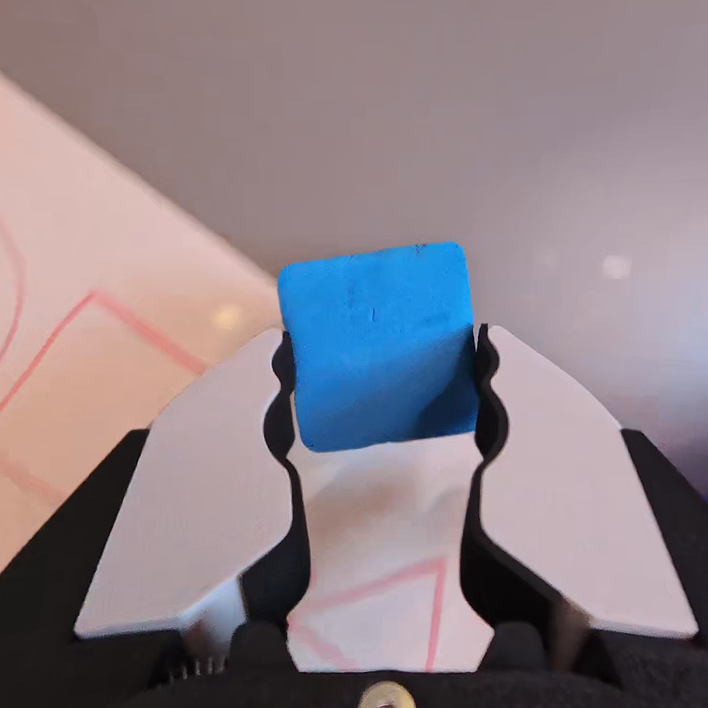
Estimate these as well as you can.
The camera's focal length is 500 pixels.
**Question:** Please determine how far apart the eraser at [377, 343] and the spot at [535, 147] are. Round it. Say it as you would aloud.
**Answer:** Twelve centimetres.

**Question:** Please determine how far apart the spot at [514, 345] and the spot at [369, 456] are. Round it. Say it as you would aloud.
**Answer:** Nine centimetres.

**Question:** Please determine how far apart the spot at [156, 512] and the spot at [563, 452] are. Round it. Say it as you would aloud.
**Answer:** Seven centimetres.

**Question:** Please determine how far apart the spot at [354, 333] and the spot at [573, 417] are. Round it. Say it as you would aloud.
**Answer:** Six centimetres.

**Question:** The eraser at [377, 343] — depth? Round it. Say it as you would aloud.
**Answer:** Thirteen centimetres.

